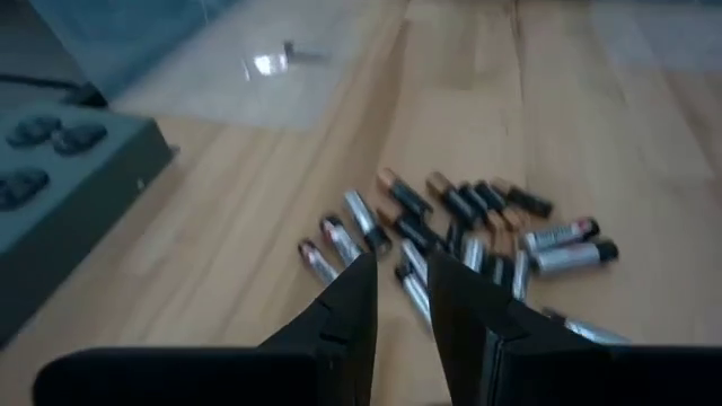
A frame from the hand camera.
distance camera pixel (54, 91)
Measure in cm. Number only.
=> 34.1
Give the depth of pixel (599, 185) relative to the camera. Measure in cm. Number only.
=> 26.2
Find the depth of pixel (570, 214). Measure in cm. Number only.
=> 24.5
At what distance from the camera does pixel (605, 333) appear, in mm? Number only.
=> 188
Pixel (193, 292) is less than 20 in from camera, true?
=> Yes.
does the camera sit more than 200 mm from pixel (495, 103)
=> Yes.
